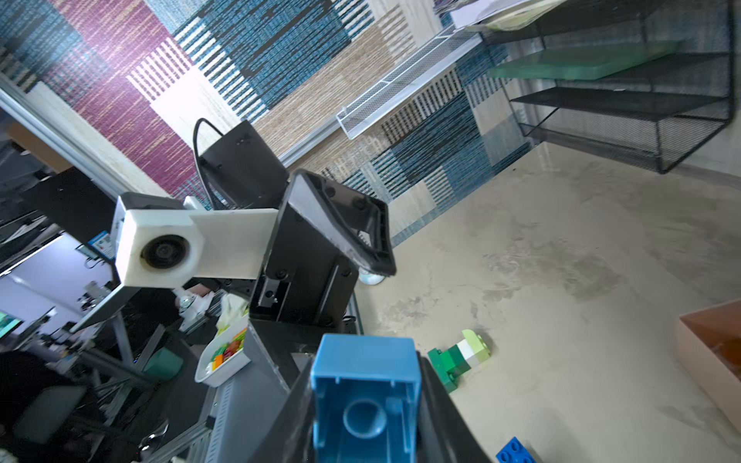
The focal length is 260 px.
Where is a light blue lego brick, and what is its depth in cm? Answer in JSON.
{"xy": [366, 396], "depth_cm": 7.6}
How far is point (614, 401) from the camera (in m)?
0.34
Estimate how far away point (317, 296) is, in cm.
18.7
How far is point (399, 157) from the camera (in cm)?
77.0
